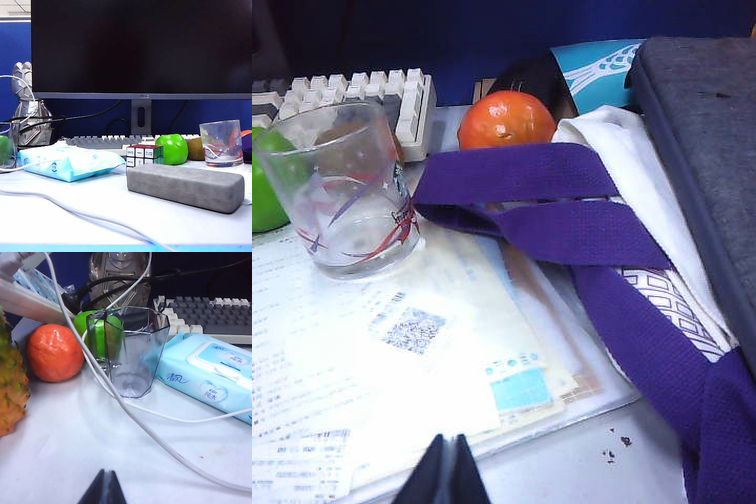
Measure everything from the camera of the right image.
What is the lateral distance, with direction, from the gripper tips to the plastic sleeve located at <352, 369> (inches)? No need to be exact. It's 3 inches to the left.
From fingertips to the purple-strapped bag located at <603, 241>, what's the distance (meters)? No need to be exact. roughly 0.16 meters
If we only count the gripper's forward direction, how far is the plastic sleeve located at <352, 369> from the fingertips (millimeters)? 118 millimeters more.
